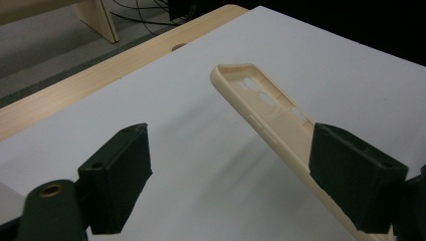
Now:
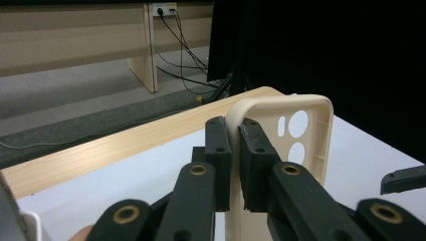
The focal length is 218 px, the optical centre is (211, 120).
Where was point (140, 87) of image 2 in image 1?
[98, 39]
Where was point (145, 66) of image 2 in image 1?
[96, 13]
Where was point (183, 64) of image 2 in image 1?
[140, 6]
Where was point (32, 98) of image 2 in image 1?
out of view
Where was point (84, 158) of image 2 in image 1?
[37, 108]
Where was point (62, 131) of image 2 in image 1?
hidden
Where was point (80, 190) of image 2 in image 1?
[38, 137]
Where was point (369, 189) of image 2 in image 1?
[336, 84]
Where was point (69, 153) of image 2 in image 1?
[18, 106]
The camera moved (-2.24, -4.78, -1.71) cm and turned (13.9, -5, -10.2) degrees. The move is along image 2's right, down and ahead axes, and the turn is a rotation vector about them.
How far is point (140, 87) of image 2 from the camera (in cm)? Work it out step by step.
Match in image 1: (98, 39)
Lens distortion: small
Without the rotation = (98, 39) rotated by (-13.9, 5, 10.2) degrees = (137, 82)
Shift in y = 82 - 87 = -5 px, too small to triangulate
Depth by eye ≈ 187.1 cm
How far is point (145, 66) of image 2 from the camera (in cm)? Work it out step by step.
Match in image 1: (96, 13)
Lens distortion: small
Without the rotation = (96, 13) rotated by (-13.9, 5, 10.2) degrees = (142, 61)
Shift in y = 61 - 66 = -5 px, too small to triangulate
Depth by eye ≈ 173.7 cm
